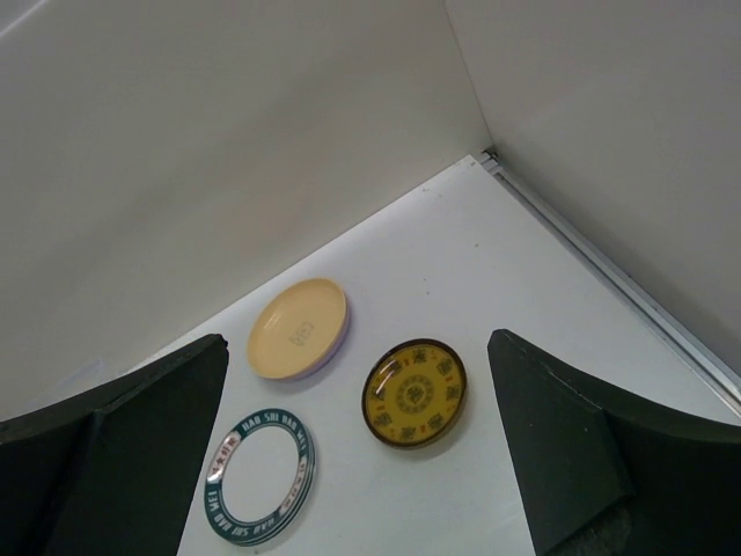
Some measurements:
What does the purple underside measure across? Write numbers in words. twenty centimetres
